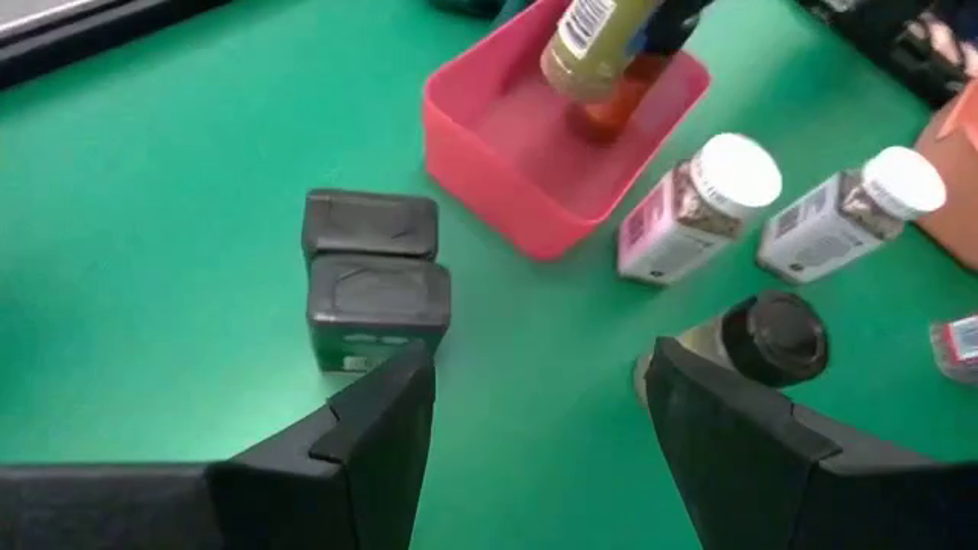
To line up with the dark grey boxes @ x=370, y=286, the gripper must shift left.
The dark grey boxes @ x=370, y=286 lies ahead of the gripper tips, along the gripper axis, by 3.7 inches.
